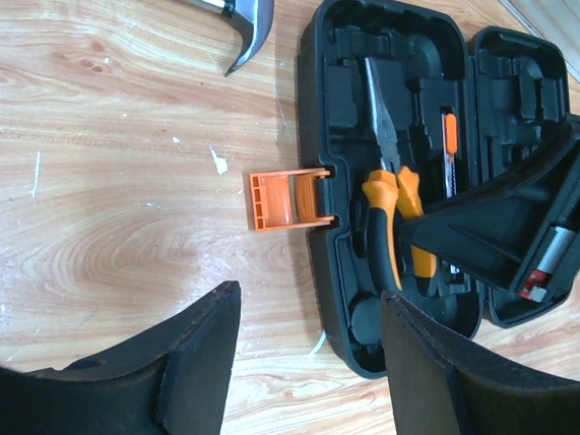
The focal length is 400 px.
(1) What's the z-distance of the tool case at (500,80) from the camera?
Solution: About 361 millimeters
(2) Is the gripper lined up with the pliers to within 30 millimeters?
Solution: No
(3) How far am I from the hammer, measured at the fingertips?
Solution: About 172 millimeters
(4) How far away along the pointing direction is the pliers from the gripper fingertips?
Solution: About 110 millimeters
(5) can u tell if the tool case is left or right of gripper
Solution: Right
